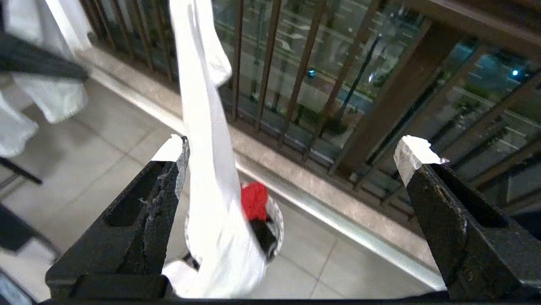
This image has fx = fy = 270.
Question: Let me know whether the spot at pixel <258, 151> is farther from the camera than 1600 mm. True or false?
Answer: false

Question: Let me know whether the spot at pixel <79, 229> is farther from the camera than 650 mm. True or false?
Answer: true

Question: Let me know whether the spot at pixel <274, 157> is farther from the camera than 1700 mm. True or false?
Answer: false

